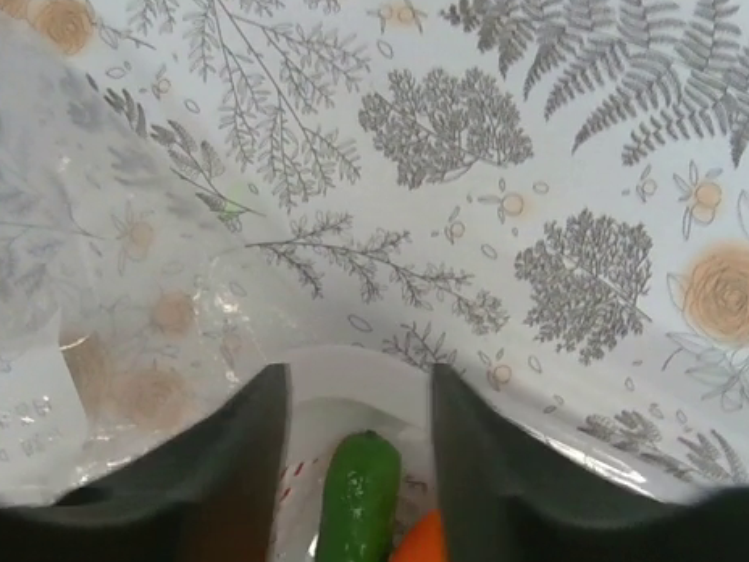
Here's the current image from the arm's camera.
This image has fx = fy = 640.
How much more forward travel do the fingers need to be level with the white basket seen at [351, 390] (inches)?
2.4 in.
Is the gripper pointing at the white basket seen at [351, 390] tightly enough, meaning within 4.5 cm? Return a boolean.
False
